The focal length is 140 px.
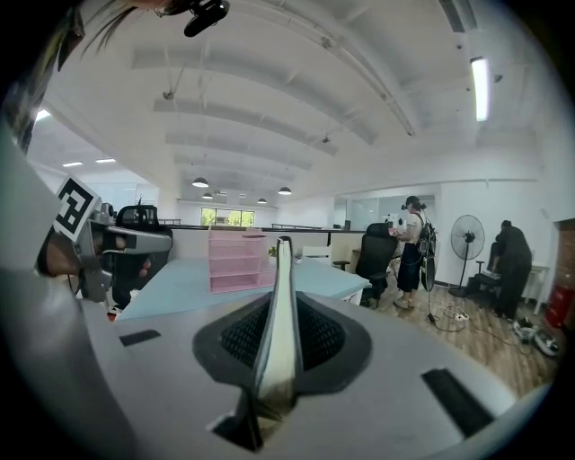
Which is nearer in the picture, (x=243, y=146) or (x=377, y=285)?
(x=377, y=285)

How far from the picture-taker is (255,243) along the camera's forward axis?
62.8 cm

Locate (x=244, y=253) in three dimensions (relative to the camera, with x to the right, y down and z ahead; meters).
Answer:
(-0.196, 0.119, 0.605)

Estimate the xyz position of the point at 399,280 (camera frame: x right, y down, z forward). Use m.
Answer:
(1.548, 0.731, 1.493)

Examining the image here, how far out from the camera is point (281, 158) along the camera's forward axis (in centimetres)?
459.0

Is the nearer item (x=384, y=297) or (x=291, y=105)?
(x=384, y=297)

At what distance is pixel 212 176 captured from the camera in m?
5.17

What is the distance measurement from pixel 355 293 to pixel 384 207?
4.90m

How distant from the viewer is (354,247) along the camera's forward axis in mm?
1968

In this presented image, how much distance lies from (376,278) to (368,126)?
3.48 meters

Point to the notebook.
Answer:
(280,315)

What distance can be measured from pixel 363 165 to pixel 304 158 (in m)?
2.11

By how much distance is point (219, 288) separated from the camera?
1.779 feet

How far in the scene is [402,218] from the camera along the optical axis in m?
3.83

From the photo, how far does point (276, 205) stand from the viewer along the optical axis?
22.068 feet

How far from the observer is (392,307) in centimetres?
148.4

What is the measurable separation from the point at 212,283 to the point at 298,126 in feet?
12.87

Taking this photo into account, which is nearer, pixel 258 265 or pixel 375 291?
pixel 258 265

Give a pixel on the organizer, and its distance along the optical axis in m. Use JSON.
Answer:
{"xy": [241, 261], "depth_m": 0.596}
